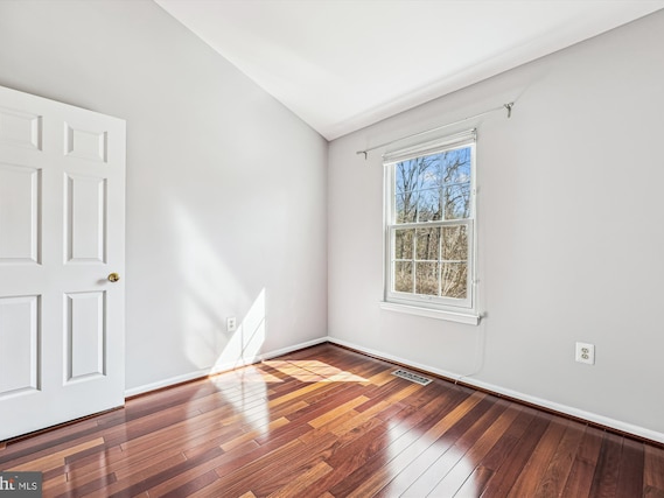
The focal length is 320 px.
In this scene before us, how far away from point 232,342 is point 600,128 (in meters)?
3.16

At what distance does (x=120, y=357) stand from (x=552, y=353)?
2929 mm

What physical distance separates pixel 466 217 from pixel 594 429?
62.5 inches

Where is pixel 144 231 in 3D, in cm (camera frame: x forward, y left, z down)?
(242, 140, -13)

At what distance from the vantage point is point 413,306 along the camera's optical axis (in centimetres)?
293

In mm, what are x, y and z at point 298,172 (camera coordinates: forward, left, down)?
(3481, 364, -833)

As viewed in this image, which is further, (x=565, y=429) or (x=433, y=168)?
(x=433, y=168)

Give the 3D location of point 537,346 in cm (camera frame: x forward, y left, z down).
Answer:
(221, -142, 67)

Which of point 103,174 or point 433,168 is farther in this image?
point 433,168

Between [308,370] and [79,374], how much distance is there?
1654 millimetres

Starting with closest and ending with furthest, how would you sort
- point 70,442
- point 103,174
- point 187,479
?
point 187,479
point 70,442
point 103,174

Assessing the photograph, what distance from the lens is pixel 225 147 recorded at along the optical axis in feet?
9.47

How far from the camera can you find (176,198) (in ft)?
8.50

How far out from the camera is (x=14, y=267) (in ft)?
6.12

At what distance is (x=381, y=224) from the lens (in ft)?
10.5

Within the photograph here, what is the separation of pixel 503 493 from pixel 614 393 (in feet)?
3.52

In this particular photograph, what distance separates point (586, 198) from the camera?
202 cm

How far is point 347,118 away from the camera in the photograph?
3.30 metres

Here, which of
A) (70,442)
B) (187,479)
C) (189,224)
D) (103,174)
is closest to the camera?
(187,479)

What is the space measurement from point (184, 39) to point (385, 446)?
3.28 meters

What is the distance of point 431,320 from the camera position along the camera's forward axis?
9.14ft

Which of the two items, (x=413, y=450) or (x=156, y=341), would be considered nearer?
(x=413, y=450)

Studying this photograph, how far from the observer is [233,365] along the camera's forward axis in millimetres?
2943
